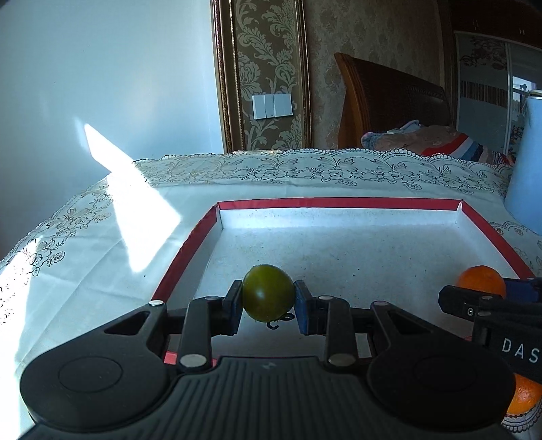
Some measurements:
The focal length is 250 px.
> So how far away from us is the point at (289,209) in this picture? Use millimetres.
281 millimetres.
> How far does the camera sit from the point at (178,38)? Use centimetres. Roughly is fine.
61 centimetres.
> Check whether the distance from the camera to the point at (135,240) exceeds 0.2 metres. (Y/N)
Y.
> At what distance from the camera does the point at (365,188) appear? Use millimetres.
382 millimetres.
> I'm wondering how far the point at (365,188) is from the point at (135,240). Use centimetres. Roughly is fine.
34 centimetres.
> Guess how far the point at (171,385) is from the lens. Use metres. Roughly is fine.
0.05 metres.
